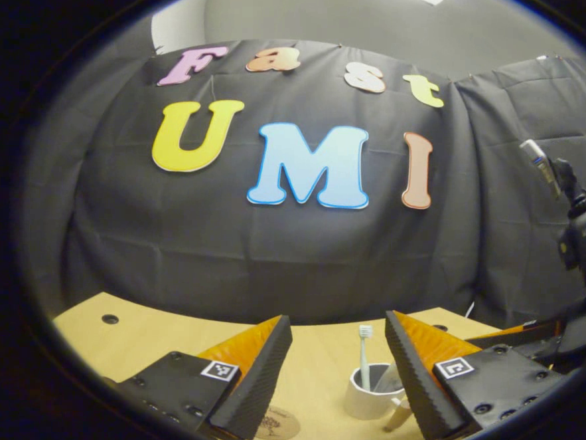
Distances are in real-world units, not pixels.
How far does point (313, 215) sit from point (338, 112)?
517 millimetres

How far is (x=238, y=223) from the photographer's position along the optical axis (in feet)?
2.307

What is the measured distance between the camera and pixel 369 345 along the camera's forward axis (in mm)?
463

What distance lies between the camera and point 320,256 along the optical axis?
73.0 cm

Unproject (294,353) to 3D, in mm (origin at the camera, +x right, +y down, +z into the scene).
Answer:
(-18, 380, 439)

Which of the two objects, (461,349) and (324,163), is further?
(324,163)

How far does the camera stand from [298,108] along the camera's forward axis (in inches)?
30.16

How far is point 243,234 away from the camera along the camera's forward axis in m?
0.704

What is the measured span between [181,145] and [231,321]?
0.746 m

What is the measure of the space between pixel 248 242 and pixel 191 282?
0.270 metres

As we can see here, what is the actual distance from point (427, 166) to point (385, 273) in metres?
0.572

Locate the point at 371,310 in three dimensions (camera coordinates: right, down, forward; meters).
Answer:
(0.295, 0.412, 0.735)

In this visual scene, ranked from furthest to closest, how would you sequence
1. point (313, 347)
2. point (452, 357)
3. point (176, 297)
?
1. point (176, 297)
2. point (313, 347)
3. point (452, 357)

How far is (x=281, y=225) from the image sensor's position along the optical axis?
2.370 feet

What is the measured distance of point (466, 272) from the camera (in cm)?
75.8

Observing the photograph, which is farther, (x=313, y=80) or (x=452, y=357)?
(x=313, y=80)

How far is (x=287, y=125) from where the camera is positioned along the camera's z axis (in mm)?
748

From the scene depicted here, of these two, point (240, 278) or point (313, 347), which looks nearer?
point (313, 347)

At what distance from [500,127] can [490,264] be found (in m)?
0.829

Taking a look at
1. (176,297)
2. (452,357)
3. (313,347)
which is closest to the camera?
(452,357)

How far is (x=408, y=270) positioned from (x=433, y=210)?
32.9 centimetres

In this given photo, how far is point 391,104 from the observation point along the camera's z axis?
0.824 meters

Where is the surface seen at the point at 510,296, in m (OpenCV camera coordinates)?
(0.887, 0.388, 0.478)
